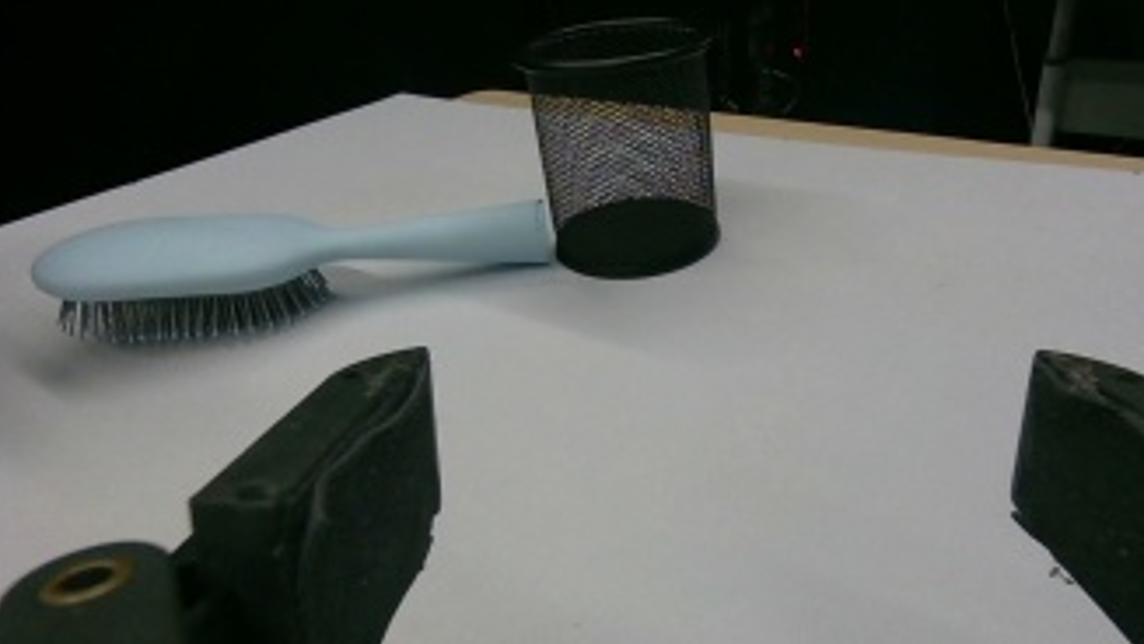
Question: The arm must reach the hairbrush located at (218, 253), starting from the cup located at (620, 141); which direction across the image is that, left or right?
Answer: left

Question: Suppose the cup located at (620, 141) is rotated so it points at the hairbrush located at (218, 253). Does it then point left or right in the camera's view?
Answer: left

